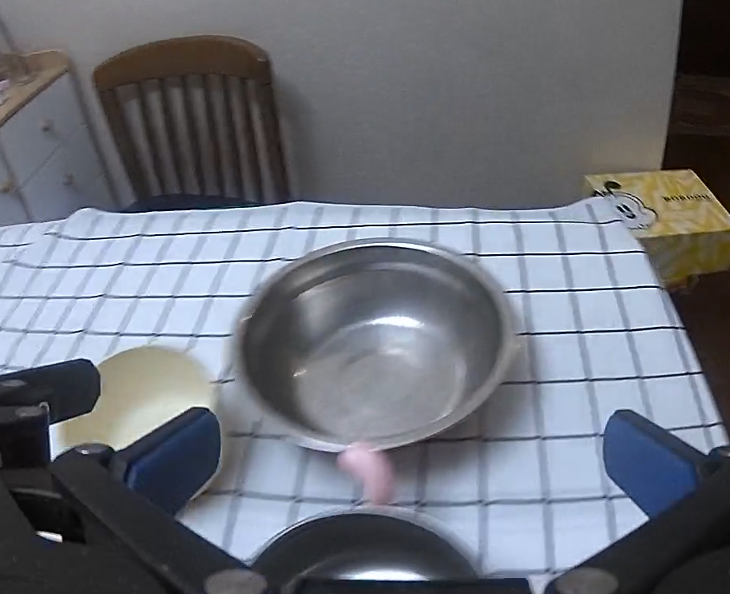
deeper of the point at (83, 262) and the point at (161, 21):
point at (161, 21)
the point at (158, 169) z distance from camera (m):
1.280
the point at (340, 301) observed depth (m):
0.452
the point at (117, 80) camera range (m):
1.120
